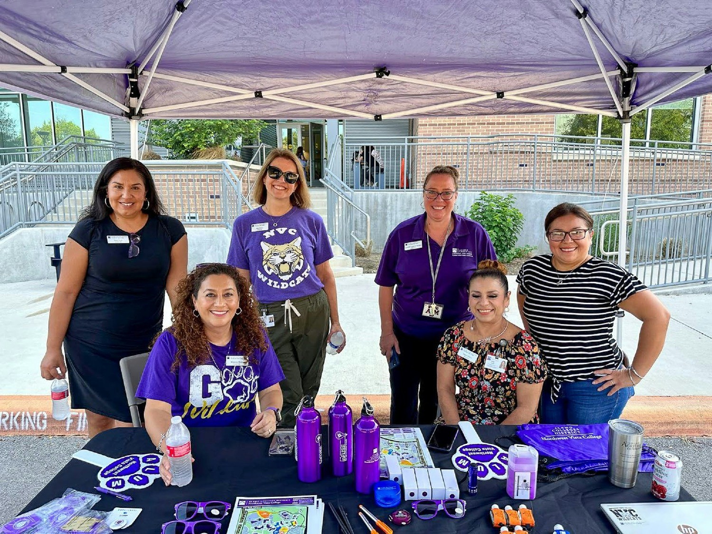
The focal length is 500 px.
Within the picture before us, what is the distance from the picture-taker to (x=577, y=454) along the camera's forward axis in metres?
1.83

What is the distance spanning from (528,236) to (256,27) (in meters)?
9.71

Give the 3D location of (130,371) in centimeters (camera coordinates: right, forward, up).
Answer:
(-109, 241, -51)

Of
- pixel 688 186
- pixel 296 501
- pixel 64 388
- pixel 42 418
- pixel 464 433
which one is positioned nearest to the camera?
pixel 296 501

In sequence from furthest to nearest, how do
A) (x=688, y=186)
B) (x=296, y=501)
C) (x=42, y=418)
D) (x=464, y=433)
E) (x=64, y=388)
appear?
(x=688, y=186) → (x=42, y=418) → (x=64, y=388) → (x=464, y=433) → (x=296, y=501)

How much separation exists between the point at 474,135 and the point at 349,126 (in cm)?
447

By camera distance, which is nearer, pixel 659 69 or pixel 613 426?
pixel 613 426

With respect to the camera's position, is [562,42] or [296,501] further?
[562,42]

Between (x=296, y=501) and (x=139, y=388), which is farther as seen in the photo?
(x=139, y=388)

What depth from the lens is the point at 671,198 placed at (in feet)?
36.0

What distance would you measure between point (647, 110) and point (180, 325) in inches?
545

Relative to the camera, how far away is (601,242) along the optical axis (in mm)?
6148

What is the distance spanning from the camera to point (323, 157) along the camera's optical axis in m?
19.0

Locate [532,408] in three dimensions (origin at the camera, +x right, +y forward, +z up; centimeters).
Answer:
(82, 231, -66)

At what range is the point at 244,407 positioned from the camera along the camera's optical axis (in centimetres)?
220

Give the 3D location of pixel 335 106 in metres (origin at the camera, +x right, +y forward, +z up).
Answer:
(-0.17, 4.25, 1.37)

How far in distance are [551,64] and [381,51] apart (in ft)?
4.05

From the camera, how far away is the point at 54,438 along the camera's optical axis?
12.6ft

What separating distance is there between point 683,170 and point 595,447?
1202 centimetres

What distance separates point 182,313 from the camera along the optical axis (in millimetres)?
2148

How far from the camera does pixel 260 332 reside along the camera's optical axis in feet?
7.37

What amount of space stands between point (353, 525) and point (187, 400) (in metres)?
0.99

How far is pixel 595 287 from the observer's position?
94.3 inches
